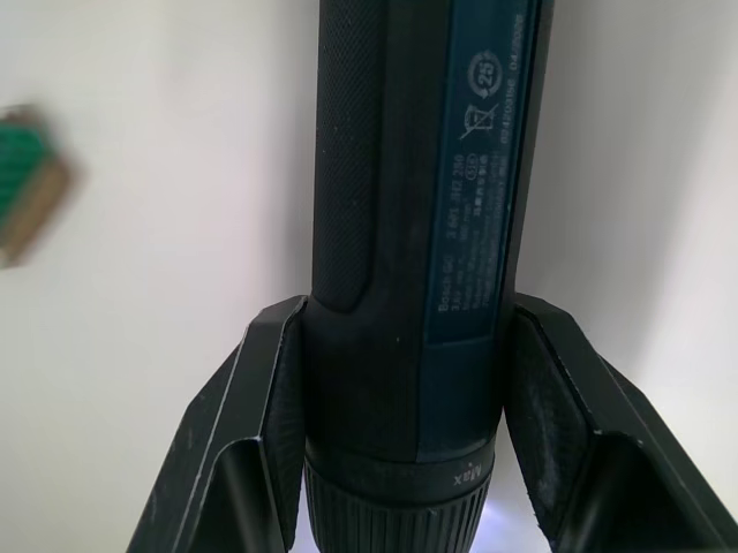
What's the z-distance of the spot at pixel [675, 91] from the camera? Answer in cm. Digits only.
8.4
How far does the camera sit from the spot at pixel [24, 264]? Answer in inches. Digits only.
5.3
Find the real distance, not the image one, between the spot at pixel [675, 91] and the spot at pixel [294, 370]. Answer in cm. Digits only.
8.7
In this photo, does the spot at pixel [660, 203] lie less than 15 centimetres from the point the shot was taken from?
yes
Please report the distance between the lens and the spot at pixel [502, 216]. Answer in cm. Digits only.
6.7
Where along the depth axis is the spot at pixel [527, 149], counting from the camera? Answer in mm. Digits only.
68
